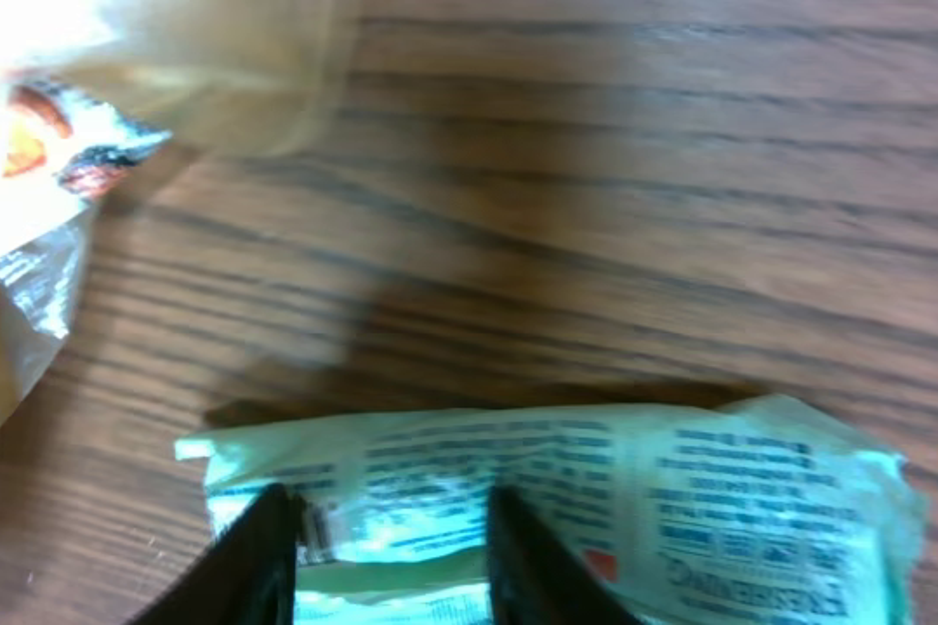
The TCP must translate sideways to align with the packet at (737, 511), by 2.1in to the right.
